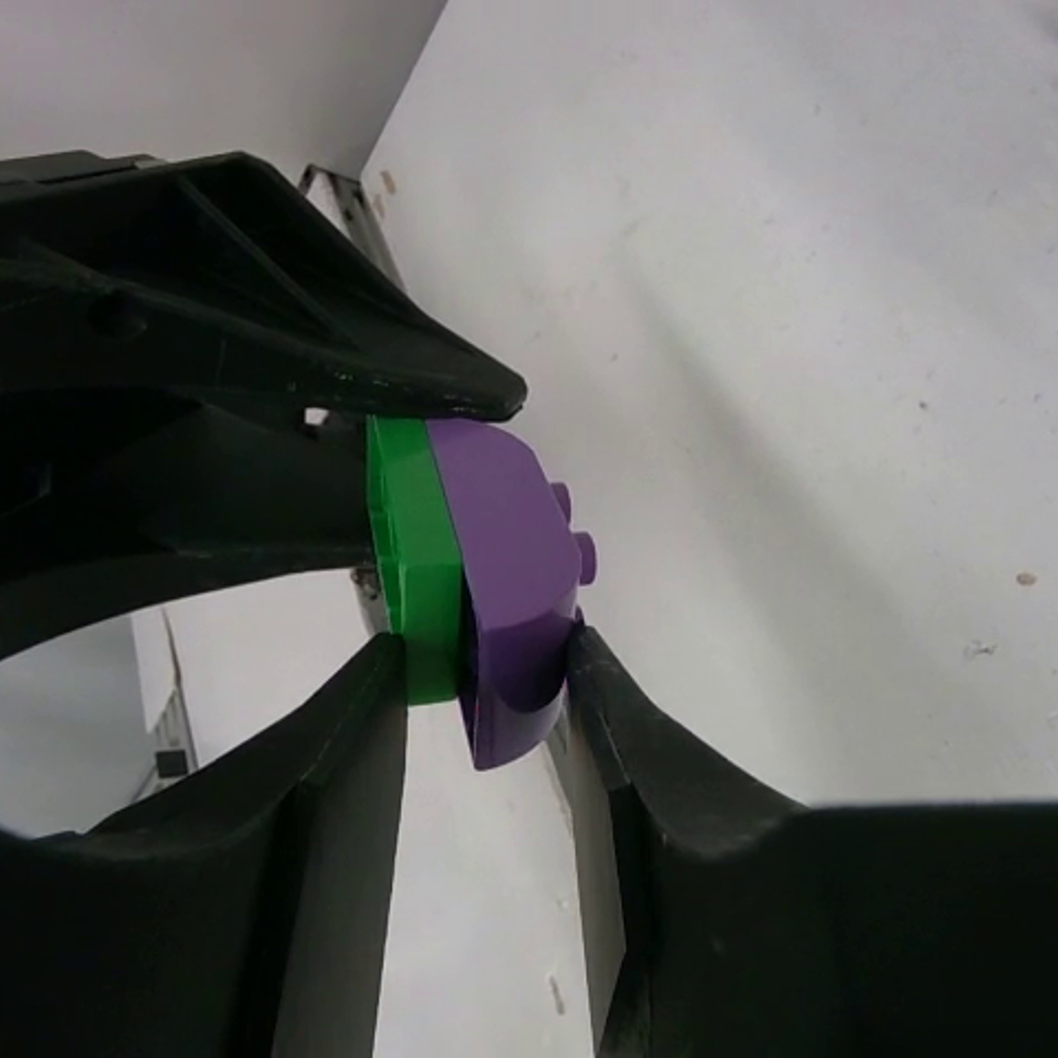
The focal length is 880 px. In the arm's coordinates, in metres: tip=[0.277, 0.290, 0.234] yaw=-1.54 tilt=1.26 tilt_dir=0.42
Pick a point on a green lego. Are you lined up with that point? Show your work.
Green lego: at (415, 541)
Going straight down, the gripper lands at: (489, 647)
Offset right in the image ≈ 0.001 m
Offset up in the image ≈ 0.016 m
Image right, in the arm's axes = (cos(yaw), sin(yaw)) = (cos(-1.54), sin(-1.54)) = (0.031, -1.000)
Image up, in the arm's axes = (-sin(yaw), cos(yaw)) = (1.000, 0.031)
Move = offset right × image right + offset up × image up = 0.001 × (0.031, -1.000) + 0.016 × (1.000, 0.031) = (0.016, -0.001) m
New position = tip + move = (0.277, 0.290) + (0.016, -0.001) = (0.293, 0.289) m
Distance to move = √(0.016² + (-0.001)²) = 0.016 m
Lined up (within 0.02 m)? 0.016 < 0.02, so yes
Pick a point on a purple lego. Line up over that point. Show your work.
Purple lego: at (527, 567)
Going straight down, the gripper lands at: (489, 647)
Offset right in the image ≈ 0.015 m
Offset up in the image ≈ 0.012 m
Image right, in the arm's axes = (cos(yaw), sin(yaw)) = (cos(-1.54), sin(-1.54)) = (0.031, -1.000)
Image up, in the arm's axes = (-sin(yaw), cos(yaw)) = (1.000, 0.031)
Move = offset right × image right + offset up × image up = 0.015 × (0.031, -1.000) + 0.012 × (1.000, 0.031) = (0.012, -0.015) m
New position = tip + move = (0.277, 0.290) + (0.012, -0.015) = (0.289, 0.275) m
Distance to move = √(0.012² + (-0.015)²) = 0.019 m
Lined up before the move (within 0.02 m)? 0.019 < 0.02, so yes
